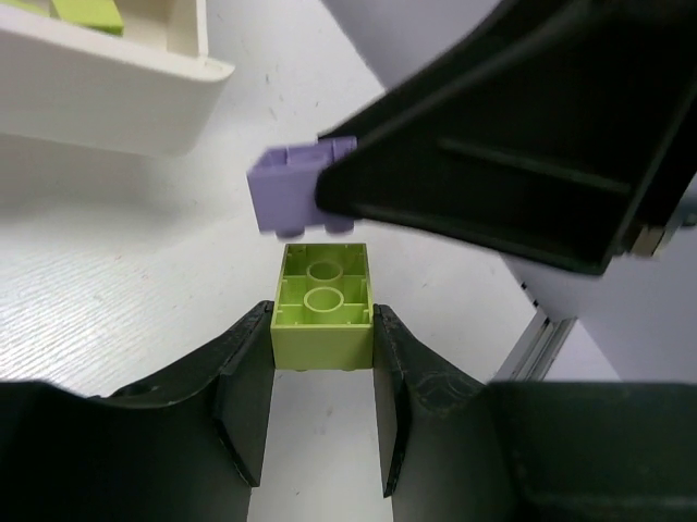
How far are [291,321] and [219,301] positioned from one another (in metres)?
0.215

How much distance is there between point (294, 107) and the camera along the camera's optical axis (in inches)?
18.00

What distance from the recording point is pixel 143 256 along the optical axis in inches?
12.49

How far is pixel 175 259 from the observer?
12.95 inches

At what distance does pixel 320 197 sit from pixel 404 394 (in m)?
0.062

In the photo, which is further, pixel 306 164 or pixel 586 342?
pixel 586 342

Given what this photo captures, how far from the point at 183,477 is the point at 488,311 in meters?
0.486

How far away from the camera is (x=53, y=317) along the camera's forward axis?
10.75 inches

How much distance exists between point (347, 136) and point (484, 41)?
5.3 cm

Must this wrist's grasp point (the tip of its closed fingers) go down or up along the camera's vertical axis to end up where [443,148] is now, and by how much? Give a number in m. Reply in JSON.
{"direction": "up", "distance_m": 0.047}

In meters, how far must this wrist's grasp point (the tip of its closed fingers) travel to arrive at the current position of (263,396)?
0.038

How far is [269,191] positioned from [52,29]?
145 millimetres

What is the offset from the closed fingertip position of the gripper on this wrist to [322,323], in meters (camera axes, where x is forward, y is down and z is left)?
(-0.014, 0.002, 0.000)

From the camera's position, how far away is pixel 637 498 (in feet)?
0.095

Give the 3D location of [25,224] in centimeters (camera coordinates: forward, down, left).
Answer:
(28.2, -2.7, 21.0)

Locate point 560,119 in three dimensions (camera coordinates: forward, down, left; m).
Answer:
(0.106, -0.036, -0.055)

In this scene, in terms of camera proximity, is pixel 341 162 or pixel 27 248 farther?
pixel 27 248

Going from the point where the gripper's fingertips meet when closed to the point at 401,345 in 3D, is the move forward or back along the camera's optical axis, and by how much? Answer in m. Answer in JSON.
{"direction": "back", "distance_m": 0.047}

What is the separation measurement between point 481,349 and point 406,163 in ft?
1.343

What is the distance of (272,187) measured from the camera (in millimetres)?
123

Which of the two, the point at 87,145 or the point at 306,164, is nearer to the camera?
the point at 306,164

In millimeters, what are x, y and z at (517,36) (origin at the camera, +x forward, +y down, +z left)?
(137, -74, -58)

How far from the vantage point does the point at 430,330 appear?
1.466 ft

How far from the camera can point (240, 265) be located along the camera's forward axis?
357 millimetres

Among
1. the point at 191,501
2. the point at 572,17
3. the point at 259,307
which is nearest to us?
the point at 191,501

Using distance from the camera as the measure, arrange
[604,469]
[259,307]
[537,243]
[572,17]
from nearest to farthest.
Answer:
[604,469], [572,17], [537,243], [259,307]

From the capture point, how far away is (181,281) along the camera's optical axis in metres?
0.326
